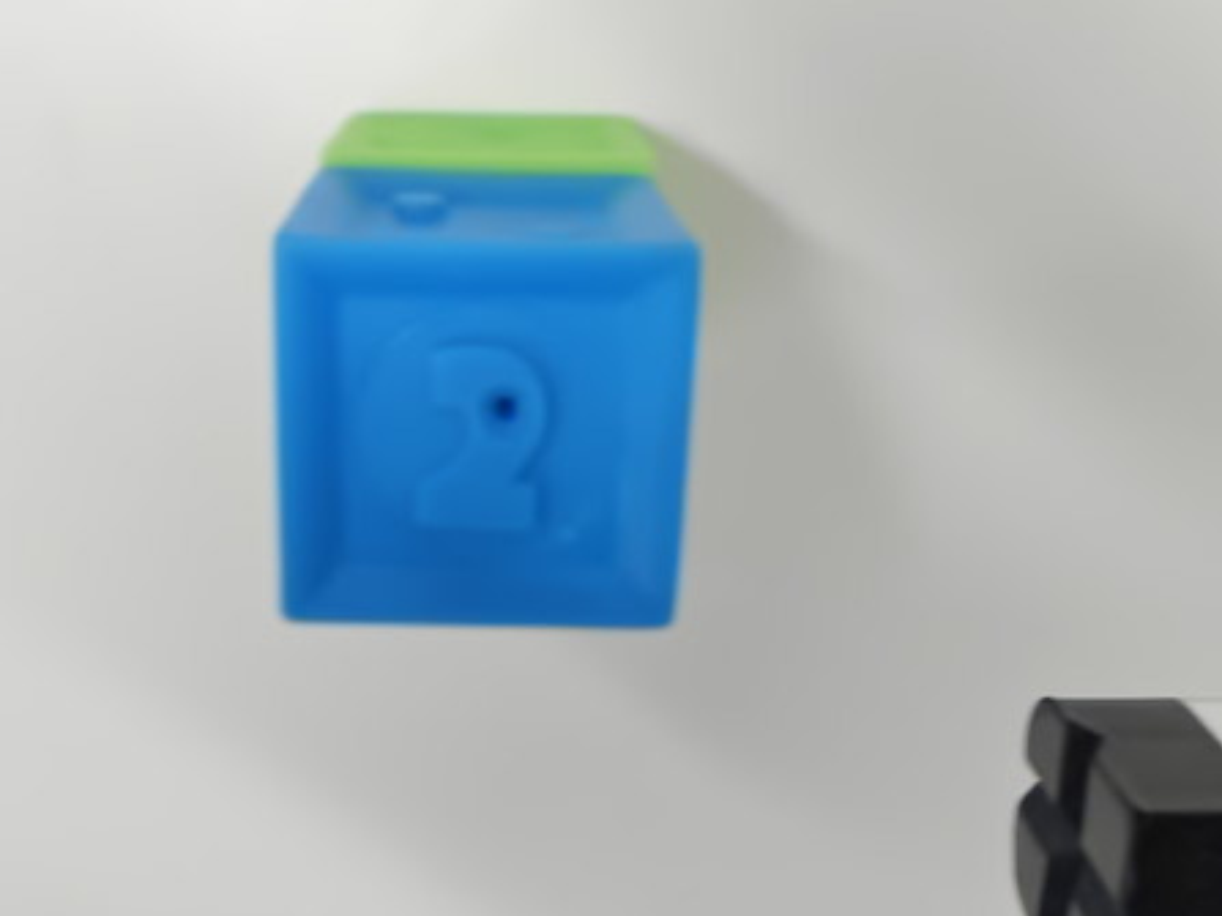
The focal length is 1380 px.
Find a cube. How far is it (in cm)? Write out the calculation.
Pixel: (490, 274)
Opposite edges: (280, 370), (690, 370)
Size in the image = 690 - 280 = 410 px
Physical size ≈ 5.2 cm
Distance from the camera = focal length * physical size / size in the image = 1380 * 5.2 / 410 = 17.5 cm
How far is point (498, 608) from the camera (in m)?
0.185
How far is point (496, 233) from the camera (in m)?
0.177
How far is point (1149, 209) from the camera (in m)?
0.272
